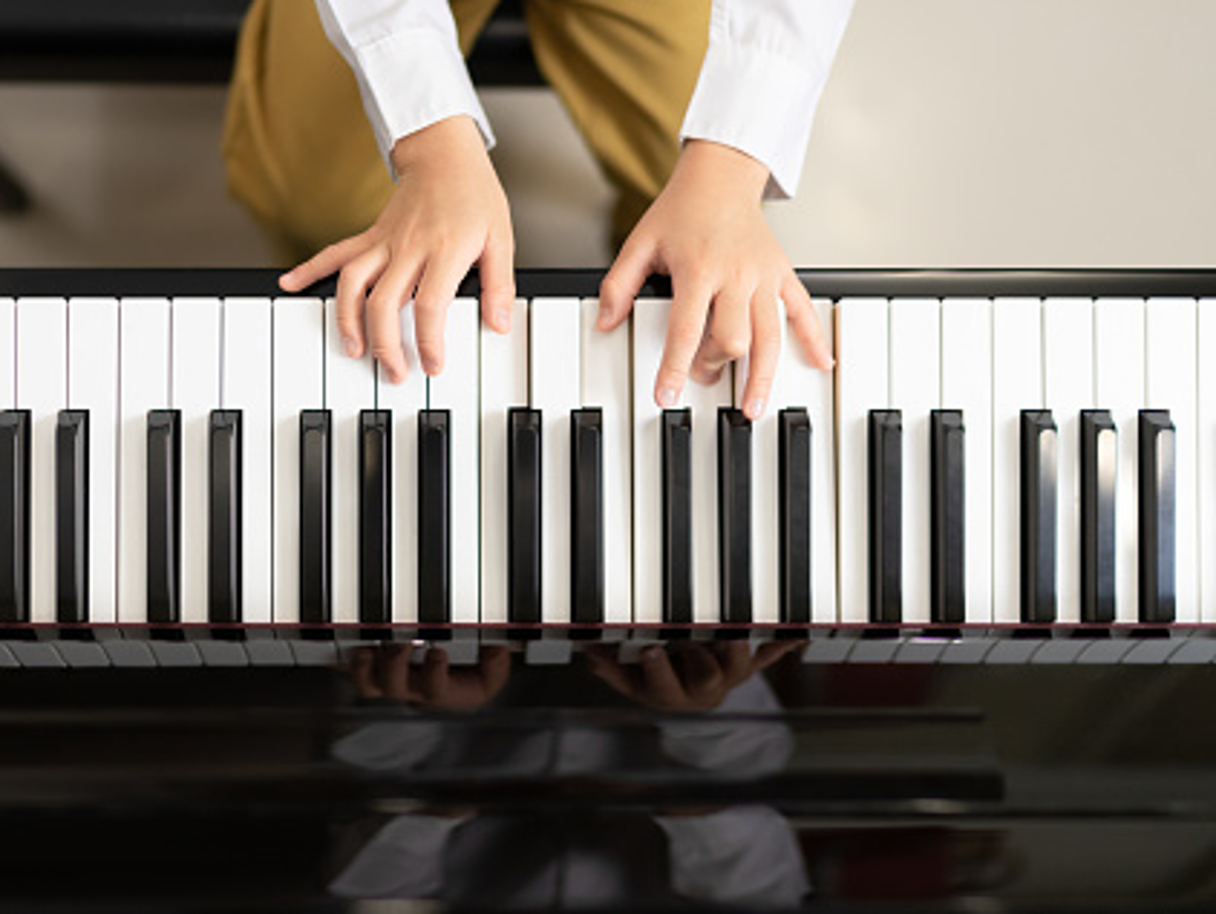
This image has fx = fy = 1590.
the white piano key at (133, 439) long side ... 14.6 centimetres
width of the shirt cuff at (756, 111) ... 6.9 centimetres
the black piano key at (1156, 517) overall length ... 9.4 centimetres
